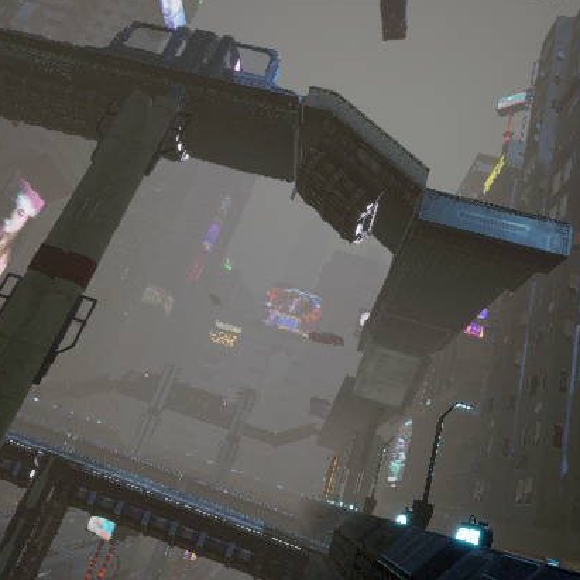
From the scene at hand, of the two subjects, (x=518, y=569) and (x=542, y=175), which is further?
(x=542, y=175)

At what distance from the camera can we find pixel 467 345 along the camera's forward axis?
46362 mm

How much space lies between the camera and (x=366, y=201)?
20305 millimetres

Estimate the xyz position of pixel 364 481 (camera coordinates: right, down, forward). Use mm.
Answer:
(6647, 17250, 39857)

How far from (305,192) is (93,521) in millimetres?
23755

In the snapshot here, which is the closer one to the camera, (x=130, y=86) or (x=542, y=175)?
(x=130, y=86)

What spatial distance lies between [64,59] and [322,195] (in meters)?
14.8

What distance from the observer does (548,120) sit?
39.7 meters

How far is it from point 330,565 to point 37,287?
1434cm

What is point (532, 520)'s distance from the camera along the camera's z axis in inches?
853

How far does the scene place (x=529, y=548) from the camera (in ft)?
78.4

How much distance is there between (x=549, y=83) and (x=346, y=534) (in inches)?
1690

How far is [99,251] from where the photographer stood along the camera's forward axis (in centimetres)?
1672

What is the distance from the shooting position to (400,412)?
38973mm

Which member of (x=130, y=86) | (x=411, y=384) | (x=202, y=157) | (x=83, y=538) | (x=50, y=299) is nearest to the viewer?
(x=50, y=299)

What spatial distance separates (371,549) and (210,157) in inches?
844

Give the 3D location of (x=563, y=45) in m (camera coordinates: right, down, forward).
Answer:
(25.07, -22.30, 43.41)

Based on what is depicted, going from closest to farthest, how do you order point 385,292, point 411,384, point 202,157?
point 202,157, point 385,292, point 411,384

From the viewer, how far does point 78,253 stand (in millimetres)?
16379

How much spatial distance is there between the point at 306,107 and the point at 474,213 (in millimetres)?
9087

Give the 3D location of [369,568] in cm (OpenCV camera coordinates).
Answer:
(172, 609, 965)

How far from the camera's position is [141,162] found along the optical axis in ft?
59.7

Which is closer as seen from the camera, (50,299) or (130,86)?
(50,299)
